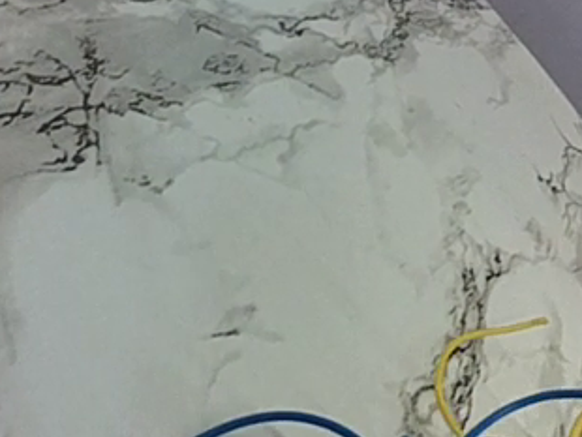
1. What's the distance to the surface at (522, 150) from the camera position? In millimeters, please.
252mm
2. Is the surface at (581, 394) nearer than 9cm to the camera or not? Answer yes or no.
no
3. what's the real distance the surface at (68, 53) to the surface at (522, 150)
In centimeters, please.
18.7cm
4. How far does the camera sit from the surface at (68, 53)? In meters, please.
0.140m
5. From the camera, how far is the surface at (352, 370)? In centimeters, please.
14.7cm
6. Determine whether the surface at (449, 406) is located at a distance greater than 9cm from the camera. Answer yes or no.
yes
